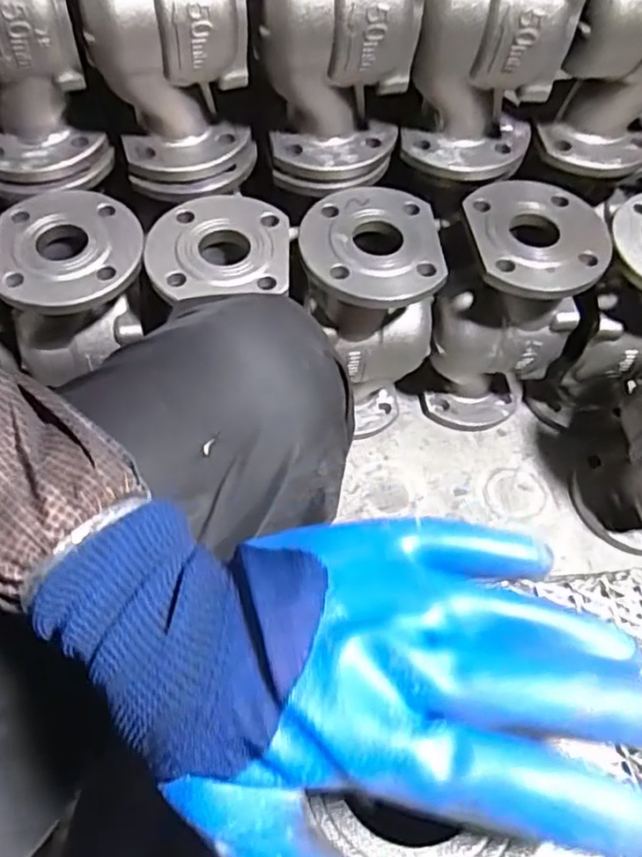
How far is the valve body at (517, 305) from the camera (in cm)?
79.1
